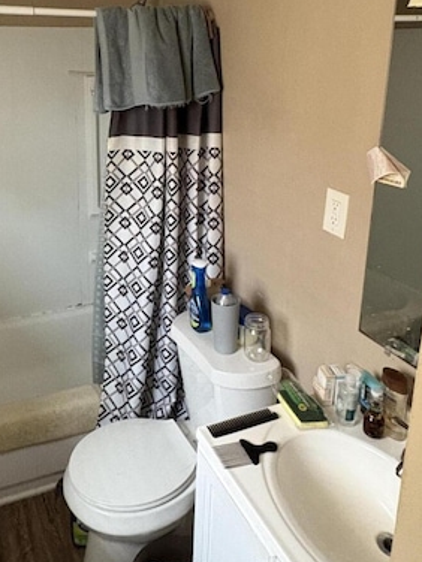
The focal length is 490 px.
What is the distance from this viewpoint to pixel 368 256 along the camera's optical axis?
1.32m

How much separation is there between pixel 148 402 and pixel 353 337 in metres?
1.02

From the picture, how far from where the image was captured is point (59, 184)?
8.18 feet

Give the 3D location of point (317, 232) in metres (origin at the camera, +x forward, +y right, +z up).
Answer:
(1.46, 0.29, 0.16)

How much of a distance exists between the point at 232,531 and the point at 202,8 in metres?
1.57

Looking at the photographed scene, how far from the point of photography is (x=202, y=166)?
72.2 inches

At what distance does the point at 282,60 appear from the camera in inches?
56.0

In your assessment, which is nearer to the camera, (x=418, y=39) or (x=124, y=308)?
(x=418, y=39)

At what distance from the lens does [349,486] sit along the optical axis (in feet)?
4.40

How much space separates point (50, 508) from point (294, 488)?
1.31 meters

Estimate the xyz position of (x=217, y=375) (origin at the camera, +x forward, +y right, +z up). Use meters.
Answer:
(1.60, 0.00, -0.25)

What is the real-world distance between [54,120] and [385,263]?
1762 millimetres

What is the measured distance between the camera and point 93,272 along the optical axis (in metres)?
2.79

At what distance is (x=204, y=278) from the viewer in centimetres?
175

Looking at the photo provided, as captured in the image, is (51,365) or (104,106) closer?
(104,106)

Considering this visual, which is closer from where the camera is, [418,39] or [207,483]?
[418,39]

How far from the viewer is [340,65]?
1.24 metres

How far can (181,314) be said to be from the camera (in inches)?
76.6

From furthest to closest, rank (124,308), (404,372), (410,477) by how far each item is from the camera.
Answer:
(124,308) > (404,372) > (410,477)

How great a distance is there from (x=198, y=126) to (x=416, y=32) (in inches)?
34.0

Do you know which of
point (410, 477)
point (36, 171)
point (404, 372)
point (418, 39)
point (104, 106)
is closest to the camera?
point (410, 477)

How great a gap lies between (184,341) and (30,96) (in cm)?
144

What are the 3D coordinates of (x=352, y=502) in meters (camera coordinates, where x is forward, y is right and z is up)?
(1.33, 0.29, -0.46)
